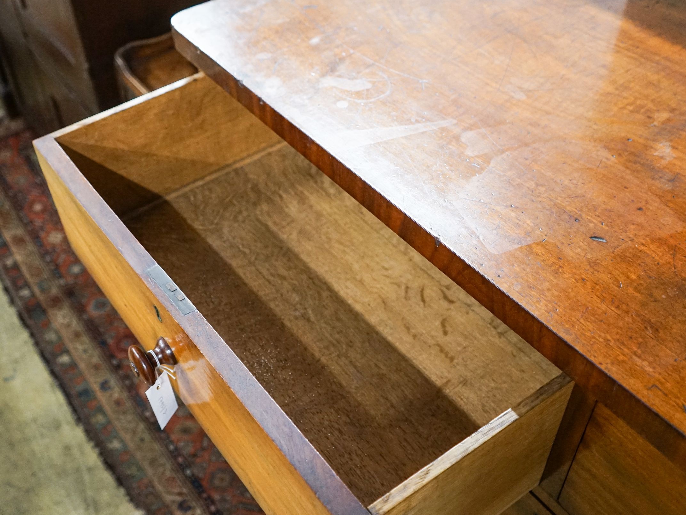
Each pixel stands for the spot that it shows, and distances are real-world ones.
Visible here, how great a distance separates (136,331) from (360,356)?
0.75ft

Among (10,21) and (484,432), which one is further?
(10,21)

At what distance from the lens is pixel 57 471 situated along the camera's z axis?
1.08m

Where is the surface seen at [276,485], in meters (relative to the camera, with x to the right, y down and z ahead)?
(-0.05, 0.17, 0.54)

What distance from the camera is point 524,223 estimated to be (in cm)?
56

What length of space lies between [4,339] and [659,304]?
43.6 inches

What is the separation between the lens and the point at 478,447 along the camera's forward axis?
507 mm

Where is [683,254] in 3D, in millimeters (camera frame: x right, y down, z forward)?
(234, -2, 529)

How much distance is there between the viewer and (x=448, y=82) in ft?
2.27

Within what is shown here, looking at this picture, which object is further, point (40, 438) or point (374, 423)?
point (40, 438)

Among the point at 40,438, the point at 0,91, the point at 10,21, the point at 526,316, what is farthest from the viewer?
the point at 0,91

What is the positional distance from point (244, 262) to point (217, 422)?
259 millimetres

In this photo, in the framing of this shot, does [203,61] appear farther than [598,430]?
Yes

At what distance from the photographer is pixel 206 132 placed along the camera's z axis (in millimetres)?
902

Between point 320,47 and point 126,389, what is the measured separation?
0.69m

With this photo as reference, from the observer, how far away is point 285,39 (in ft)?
2.49

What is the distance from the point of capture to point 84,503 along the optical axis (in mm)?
1042

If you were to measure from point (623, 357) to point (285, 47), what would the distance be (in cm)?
45

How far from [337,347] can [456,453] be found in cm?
27

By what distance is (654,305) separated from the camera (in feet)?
1.64

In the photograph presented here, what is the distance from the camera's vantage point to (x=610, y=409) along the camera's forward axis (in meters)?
0.48

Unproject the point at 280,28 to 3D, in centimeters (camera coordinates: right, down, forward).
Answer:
(-7, -24, 78)

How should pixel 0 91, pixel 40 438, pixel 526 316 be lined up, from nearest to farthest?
1. pixel 526 316
2. pixel 40 438
3. pixel 0 91
